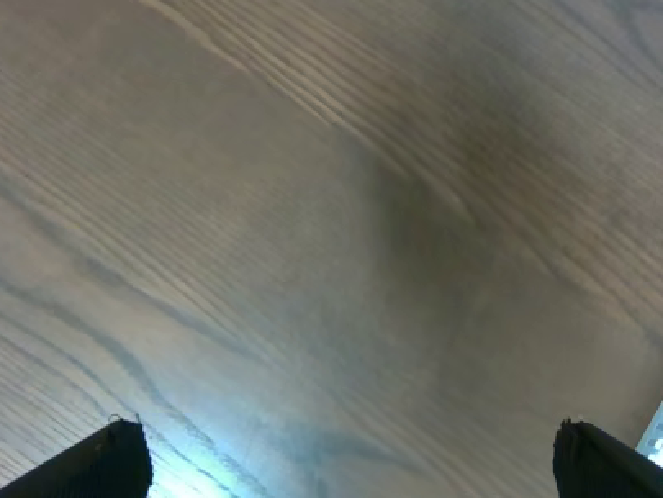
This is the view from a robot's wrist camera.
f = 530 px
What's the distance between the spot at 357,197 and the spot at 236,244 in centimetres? 10.1 cm
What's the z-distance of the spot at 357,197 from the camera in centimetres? 42.1 cm
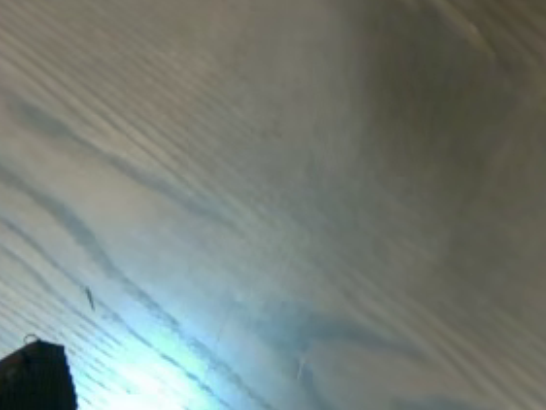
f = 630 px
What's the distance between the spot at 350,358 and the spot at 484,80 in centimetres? 19.3 cm
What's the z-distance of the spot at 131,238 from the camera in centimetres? 39.2 cm
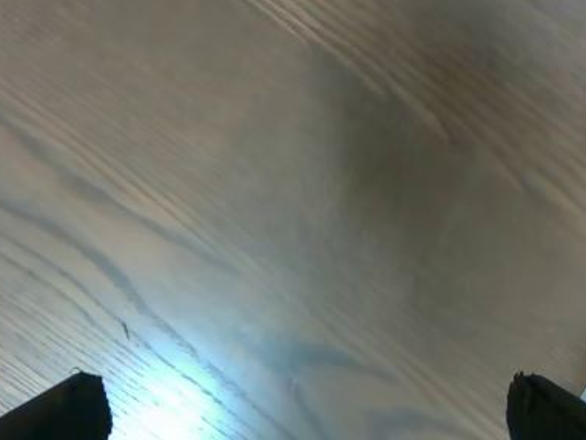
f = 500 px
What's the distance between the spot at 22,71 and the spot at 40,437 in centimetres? 39.7 cm
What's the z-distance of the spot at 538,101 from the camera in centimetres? 40.7 cm
